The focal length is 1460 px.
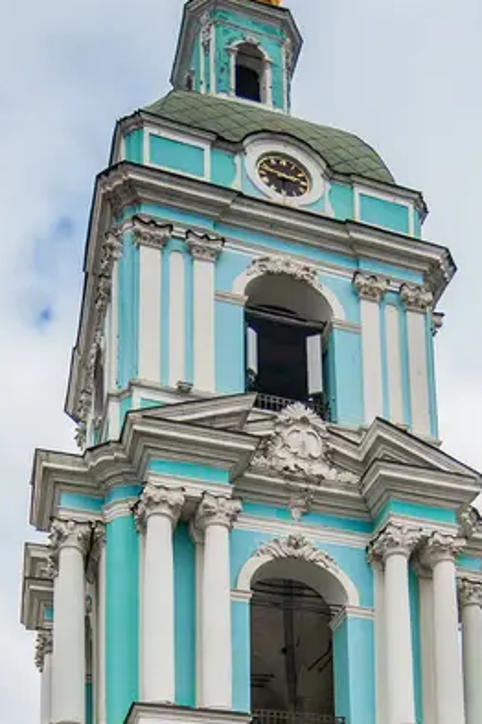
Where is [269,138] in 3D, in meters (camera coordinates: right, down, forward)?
(0.49, -3.79, 24.82)

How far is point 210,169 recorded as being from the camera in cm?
2410

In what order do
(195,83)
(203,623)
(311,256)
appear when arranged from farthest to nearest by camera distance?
(195,83)
(311,256)
(203,623)

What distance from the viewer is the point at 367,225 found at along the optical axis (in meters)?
24.4

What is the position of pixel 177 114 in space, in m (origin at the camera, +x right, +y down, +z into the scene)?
(-1.08, -4.24, 25.13)

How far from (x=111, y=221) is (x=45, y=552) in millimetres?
5592

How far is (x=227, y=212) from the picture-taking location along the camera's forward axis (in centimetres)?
2356

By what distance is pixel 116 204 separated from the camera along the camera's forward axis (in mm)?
23294

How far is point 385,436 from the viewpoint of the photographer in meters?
21.9

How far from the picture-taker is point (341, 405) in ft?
75.3

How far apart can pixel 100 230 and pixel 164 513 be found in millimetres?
6008

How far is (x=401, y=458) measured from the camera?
71.8ft

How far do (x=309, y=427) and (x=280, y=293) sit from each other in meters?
3.39

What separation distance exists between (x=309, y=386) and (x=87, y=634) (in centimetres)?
555

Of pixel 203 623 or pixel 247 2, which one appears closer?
pixel 203 623

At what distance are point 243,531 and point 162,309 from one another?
12.2 ft

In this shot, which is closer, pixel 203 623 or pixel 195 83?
pixel 203 623

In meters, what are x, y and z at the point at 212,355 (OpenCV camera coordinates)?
(-0.44, -0.10, 22.33)

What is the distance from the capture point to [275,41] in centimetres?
2936

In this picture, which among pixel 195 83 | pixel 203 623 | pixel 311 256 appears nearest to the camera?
pixel 203 623

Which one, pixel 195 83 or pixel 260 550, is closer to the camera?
pixel 260 550

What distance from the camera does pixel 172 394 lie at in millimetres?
21729

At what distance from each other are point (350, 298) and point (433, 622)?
5.72 metres
